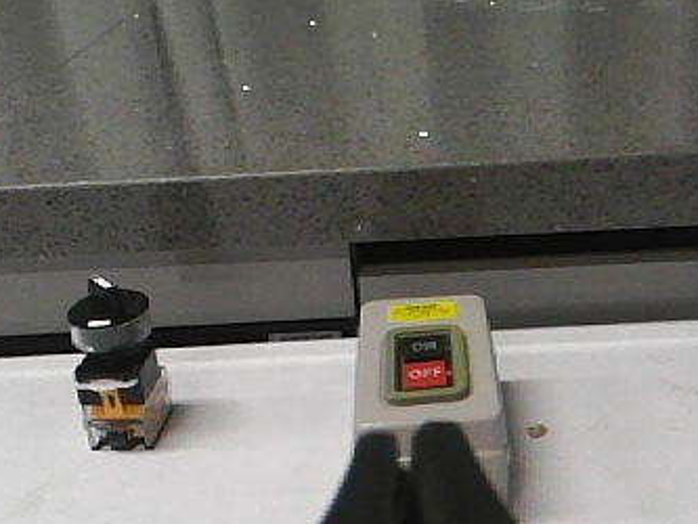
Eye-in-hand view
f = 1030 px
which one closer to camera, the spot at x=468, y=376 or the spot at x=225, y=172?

The spot at x=468, y=376

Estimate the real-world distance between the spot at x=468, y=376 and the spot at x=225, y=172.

17.8 cm

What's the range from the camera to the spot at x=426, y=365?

41.6 cm

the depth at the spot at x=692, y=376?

48.6 cm

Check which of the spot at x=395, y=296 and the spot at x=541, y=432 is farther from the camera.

The spot at x=395, y=296

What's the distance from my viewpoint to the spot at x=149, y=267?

54.4 cm

